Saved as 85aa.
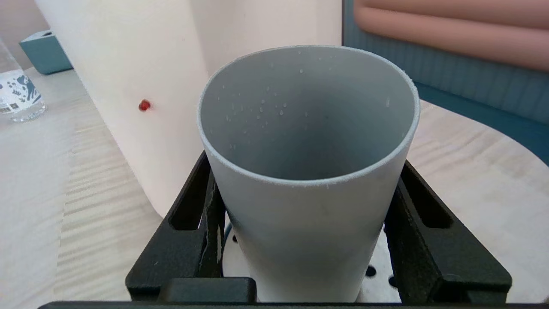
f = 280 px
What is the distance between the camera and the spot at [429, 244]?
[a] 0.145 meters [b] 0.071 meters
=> b
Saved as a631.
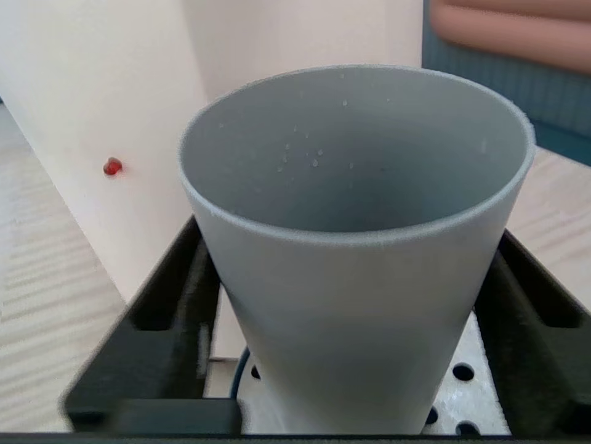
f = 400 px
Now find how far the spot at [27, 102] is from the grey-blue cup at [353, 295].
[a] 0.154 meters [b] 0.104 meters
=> a
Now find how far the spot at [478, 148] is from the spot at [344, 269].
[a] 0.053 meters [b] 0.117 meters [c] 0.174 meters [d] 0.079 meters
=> a
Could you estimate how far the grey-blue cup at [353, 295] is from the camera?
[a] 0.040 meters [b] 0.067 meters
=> b
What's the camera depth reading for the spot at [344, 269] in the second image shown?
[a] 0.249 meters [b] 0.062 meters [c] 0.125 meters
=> b
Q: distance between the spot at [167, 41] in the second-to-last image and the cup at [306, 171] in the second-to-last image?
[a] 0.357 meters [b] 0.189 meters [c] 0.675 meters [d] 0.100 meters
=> d
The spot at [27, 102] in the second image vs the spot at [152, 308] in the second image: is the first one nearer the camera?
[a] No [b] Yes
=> a
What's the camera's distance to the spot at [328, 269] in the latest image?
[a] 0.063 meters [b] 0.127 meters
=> a
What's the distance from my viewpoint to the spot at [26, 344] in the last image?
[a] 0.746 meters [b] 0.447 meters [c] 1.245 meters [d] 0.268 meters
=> d
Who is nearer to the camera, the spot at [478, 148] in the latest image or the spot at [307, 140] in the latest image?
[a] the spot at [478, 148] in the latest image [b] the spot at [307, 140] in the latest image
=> a
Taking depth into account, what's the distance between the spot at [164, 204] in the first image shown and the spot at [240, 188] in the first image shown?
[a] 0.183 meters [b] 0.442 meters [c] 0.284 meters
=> a
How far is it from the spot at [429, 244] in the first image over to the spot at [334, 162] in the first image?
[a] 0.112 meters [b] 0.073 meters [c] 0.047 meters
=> b
